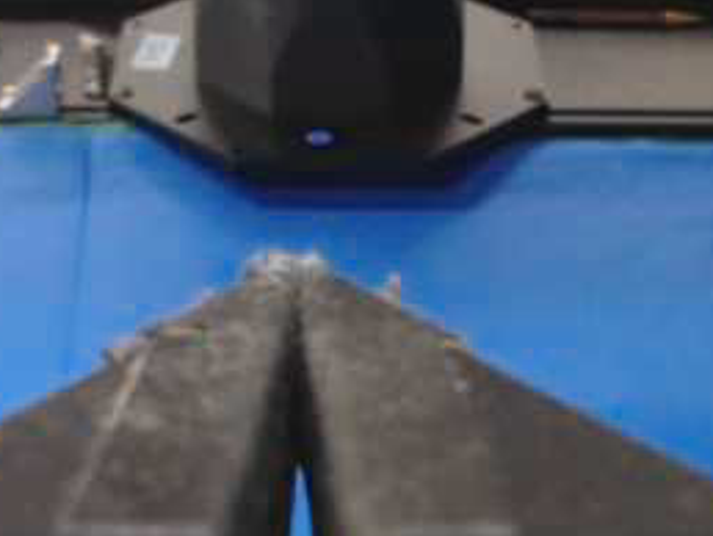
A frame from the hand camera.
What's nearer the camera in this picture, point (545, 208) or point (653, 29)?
point (545, 208)

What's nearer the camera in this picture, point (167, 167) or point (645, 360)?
point (645, 360)

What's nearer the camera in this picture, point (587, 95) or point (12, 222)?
point (12, 222)

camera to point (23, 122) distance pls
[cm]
approximately 82.4 cm

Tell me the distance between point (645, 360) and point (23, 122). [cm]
approximately 31.9 cm

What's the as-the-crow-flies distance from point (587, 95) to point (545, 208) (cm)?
approximately 13.0 cm

